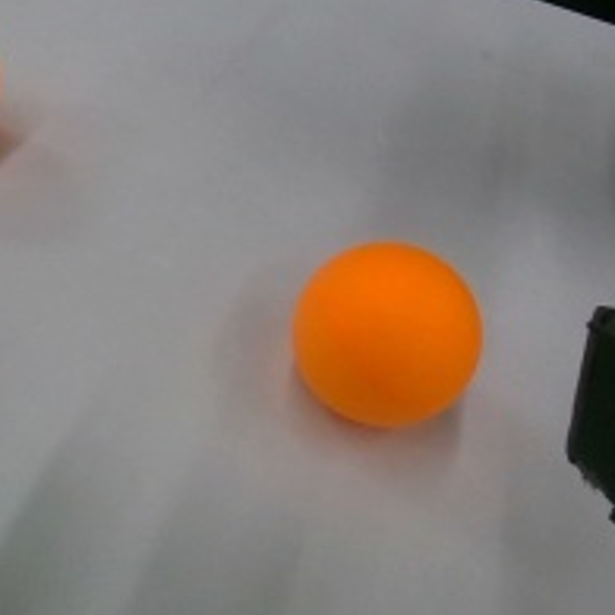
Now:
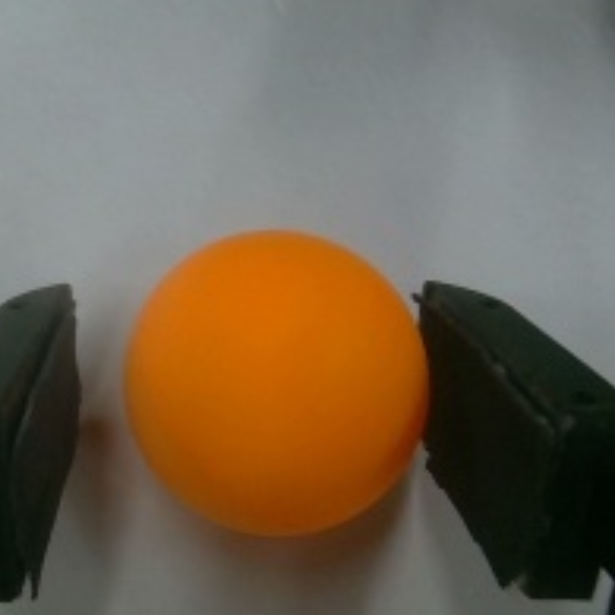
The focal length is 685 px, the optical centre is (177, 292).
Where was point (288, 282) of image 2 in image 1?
[414, 271]
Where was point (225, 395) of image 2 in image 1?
[373, 324]
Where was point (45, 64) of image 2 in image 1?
[225, 155]
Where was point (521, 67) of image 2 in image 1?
[555, 217]
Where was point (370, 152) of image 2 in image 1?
[445, 249]
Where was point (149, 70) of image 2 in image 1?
[295, 172]
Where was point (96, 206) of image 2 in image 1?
[257, 245]
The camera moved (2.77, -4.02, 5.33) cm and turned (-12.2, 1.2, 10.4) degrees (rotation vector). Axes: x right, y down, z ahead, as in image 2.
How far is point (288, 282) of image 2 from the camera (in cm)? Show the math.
In image 1: (414, 271)
Lens distortion: small
Without the rotation = (414, 271) rotated by (12.2, -1.2, -10.4) degrees = (385, 80)
Parallax in y = 80 - 282 = -202 px
Pixels from centre = 80 - 292 = -212 px
Depth = (focal length * move down - pixels from centre * move ahead) / parallax = (685 * (-4.02) - (-212) * 5.33) / (-202) = (-2753.7 - (-1129.96)) / (-202) = -1623.74 / (-202) = 8.0 cm
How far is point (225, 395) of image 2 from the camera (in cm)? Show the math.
In image 1: (373, 324)
Lens distortion: small
Without the rotation = (373, 324) rotated by (12.2, -1.2, -10.4) degrees = (350, 143)
Parallax in y = 143 - 395 = -252 px
Pixels from centre = 143 - 292 = -149 px
Depth = (focal length * move down - pixels from centre * move ahead) / parallax = (685 * (-4.02) - (-149) * 5.33) / (-252) = (-2753.7 - (-794.17)) / (-252) = -1959.53 / (-252) = 7.8 cm
